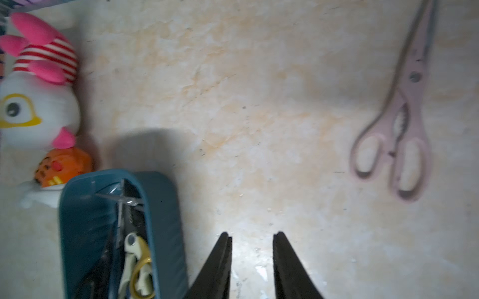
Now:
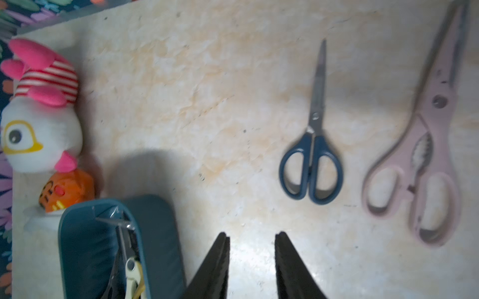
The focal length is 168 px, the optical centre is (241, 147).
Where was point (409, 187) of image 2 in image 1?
[390, 153]
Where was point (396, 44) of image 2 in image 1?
[379, 29]
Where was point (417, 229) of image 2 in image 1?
[396, 188]
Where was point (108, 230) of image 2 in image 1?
[106, 207]
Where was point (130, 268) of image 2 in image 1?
[130, 243]
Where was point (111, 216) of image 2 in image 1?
[111, 192]
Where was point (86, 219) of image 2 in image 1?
[85, 194]
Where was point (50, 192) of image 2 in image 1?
[47, 167]
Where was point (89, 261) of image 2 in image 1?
[86, 236]
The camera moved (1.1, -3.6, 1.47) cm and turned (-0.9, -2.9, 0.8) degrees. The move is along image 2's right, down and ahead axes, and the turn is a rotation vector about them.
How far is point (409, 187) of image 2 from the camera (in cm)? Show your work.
Match in image 1: (390, 153)
Lens distortion: small
Without the rotation = (390, 153) rotated by (0.9, 2.9, -0.8) degrees = (406, 148)
Disparity in y = 148 - 187 = -39 px
Pixels from centre = 148 - 147 = 1 px
Depth = (focal length * move down - pixels from centre * move ahead) / disparity = (168 * (-3.6) - 1 * 1.47) / (-39) = (-604.8 - 1.47) / (-39) = -606.27 / (-39) = 15.5 cm
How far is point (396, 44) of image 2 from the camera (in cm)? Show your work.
Match in image 1: (379, 29)
Lens distortion: small, but non-square pixels can throw off triangulation
Estimated depth: about 16.7 cm
